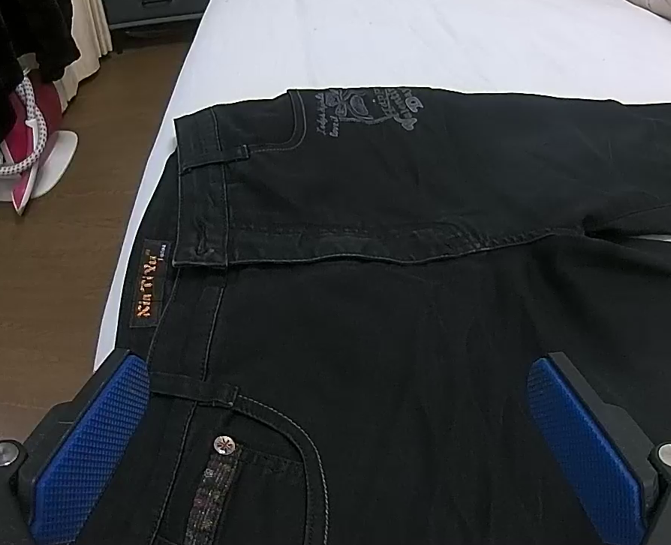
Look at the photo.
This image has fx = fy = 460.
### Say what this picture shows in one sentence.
A pair of dark trousers is laid out on a white-covered surface that looks like a bed, with two blue-padded gripper fingers in the foreground.

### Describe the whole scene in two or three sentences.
Black trousers lie sideways on a white sheet, with the waistband towards the left and the legs running off to the right. To the left is a brown wood-look floor, with a pink and white object that looks like an iron near the edge of the view. Two gripper fingers with textured blue pads reach in from the bottom corners.

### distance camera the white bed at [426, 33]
The depth is 57.3 centimeters.

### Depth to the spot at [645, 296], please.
About 29.1 centimeters from the camera.

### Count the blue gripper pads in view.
Two

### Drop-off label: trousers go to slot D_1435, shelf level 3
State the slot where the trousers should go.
D_1435

